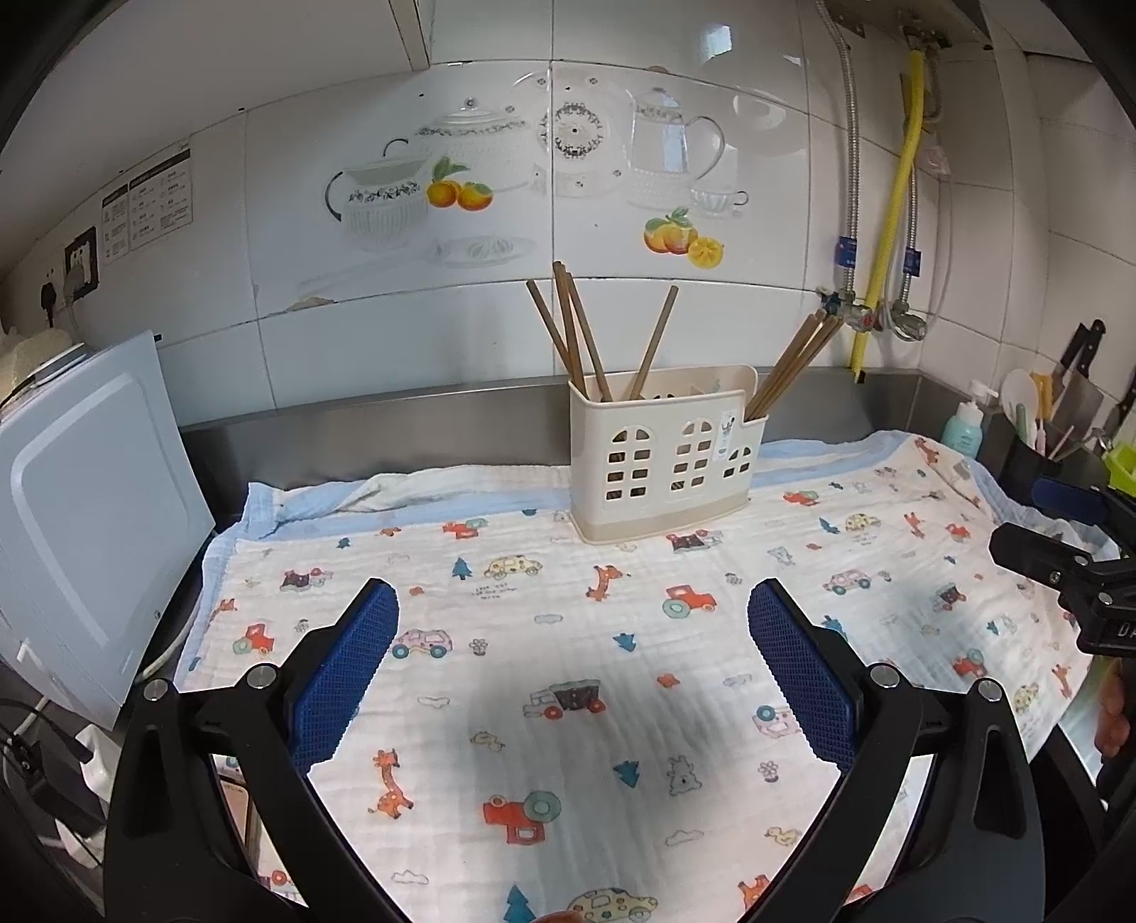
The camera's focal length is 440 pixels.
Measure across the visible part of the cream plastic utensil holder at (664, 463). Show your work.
Real size ≈ 15.9 cm
Edge pixels: (661, 369), (674, 533)
Apparent size = √((674 - 661)² + (533 - 369)²) = 165 px
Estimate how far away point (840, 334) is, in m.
0.530
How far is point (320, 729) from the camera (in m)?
0.063
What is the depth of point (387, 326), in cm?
41.2
